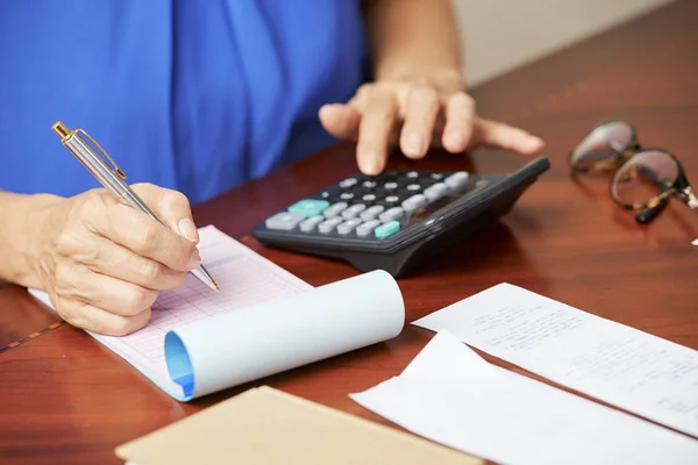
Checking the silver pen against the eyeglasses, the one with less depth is the silver pen.
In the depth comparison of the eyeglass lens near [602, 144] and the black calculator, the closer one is the black calculator.
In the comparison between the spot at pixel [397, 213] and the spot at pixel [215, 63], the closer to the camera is the spot at pixel [397, 213].
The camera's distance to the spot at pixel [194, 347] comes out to 0.719 metres.
